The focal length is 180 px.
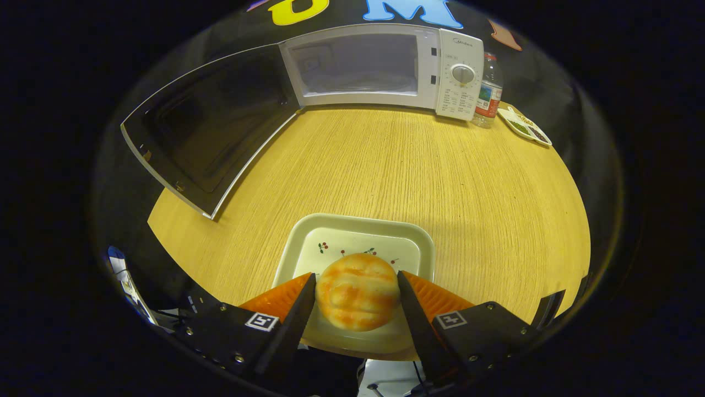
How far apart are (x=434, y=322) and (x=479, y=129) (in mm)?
395

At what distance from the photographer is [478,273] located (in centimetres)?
16.0

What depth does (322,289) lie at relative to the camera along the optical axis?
0.399ft

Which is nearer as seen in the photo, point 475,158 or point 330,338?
point 330,338

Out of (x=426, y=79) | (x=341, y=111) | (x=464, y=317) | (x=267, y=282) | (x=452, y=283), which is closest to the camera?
(x=464, y=317)

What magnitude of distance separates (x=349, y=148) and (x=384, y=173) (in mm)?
82

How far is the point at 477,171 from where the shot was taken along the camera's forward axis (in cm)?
22.8

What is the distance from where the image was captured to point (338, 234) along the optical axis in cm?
20.6

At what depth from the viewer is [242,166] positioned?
0.272m

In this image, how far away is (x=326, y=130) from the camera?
316 mm

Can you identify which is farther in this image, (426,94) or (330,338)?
(426,94)

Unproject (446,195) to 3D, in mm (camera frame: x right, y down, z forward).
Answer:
(116, -15, 216)

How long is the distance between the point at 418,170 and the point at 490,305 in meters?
0.214

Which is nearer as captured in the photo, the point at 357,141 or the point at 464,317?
the point at 464,317

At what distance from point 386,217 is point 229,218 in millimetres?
252

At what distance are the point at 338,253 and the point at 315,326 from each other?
101 mm

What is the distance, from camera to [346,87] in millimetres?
338

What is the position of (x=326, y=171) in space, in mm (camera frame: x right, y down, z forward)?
(-45, -57, 260)

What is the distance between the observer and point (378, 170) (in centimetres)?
24.9

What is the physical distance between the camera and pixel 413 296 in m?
0.103

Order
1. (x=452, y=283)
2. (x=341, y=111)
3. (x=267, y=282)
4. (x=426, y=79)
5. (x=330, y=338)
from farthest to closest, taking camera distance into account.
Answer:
(x=341, y=111), (x=426, y=79), (x=267, y=282), (x=452, y=283), (x=330, y=338)

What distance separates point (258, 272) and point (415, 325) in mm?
203

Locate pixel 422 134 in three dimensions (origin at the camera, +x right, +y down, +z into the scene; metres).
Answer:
(0.113, -0.142, 0.280)
